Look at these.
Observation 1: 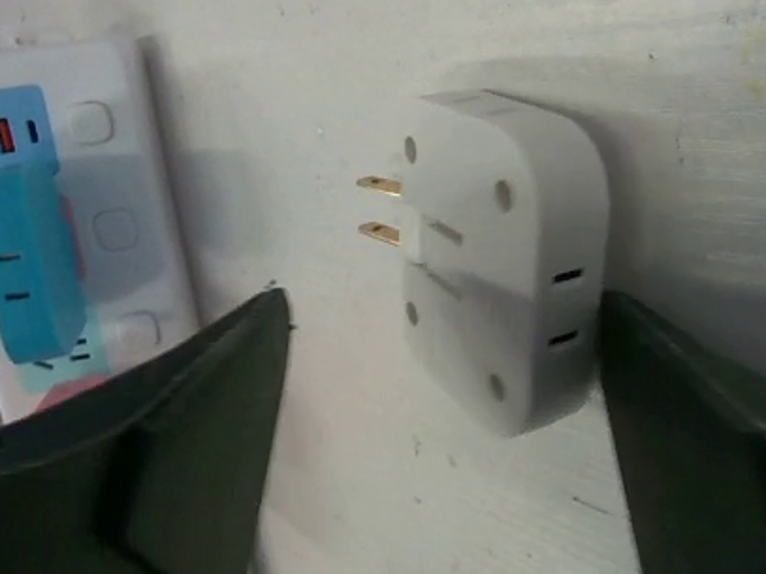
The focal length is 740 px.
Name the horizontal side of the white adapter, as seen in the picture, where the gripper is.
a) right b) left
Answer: b)
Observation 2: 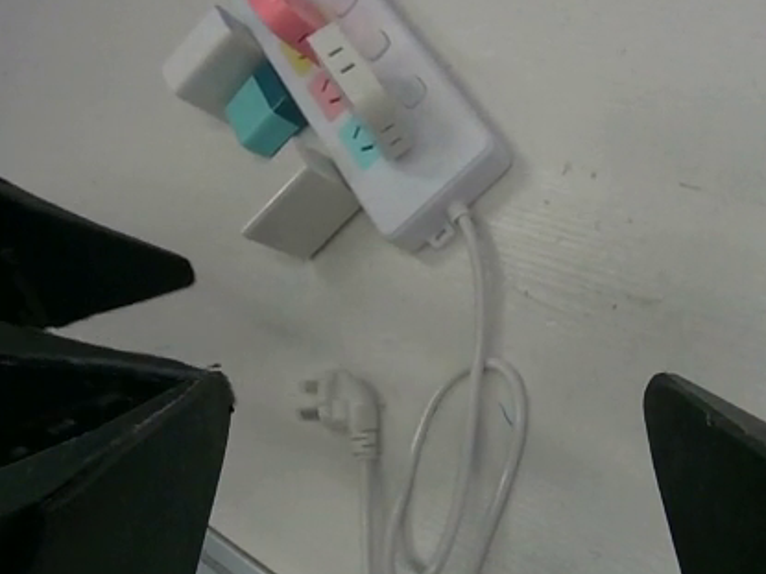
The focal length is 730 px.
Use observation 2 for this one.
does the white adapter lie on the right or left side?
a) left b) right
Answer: a)
